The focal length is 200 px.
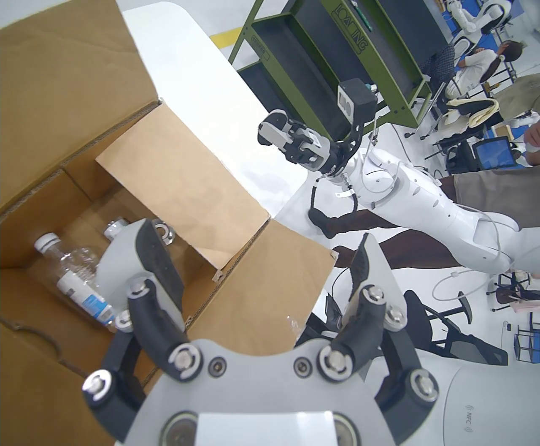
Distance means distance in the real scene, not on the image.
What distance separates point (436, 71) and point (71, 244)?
2.813 meters

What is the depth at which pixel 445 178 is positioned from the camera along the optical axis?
2.428 ft

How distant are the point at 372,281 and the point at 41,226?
0.393m

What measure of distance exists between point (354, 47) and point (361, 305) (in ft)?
2.860

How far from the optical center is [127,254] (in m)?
0.081

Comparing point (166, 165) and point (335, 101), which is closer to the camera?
point (166, 165)

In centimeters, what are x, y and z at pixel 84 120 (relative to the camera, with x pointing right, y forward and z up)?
(-18.5, 19.7, 10.8)

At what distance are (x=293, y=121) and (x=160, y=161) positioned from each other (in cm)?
21.2

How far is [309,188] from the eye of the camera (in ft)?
4.846

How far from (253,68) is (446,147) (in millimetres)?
2683

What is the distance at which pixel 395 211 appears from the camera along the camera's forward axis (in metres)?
0.402

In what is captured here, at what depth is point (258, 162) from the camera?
0.543 meters

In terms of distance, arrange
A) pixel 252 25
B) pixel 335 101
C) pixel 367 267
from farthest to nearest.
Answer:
pixel 335 101 > pixel 252 25 > pixel 367 267

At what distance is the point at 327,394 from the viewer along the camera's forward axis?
53mm

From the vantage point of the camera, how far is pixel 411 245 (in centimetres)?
81.9

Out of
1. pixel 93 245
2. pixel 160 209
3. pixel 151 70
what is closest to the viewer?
pixel 160 209

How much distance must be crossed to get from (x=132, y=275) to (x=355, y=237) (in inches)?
65.43

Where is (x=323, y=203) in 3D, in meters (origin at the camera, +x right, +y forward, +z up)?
(0.457, 1.518, 0.165)

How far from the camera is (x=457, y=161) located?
2450mm

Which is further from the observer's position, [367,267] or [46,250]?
[46,250]

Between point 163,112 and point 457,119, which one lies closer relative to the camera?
point 163,112

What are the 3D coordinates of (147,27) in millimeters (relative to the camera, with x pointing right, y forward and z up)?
(-271, 436, 466)

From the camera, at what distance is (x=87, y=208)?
0.330 metres
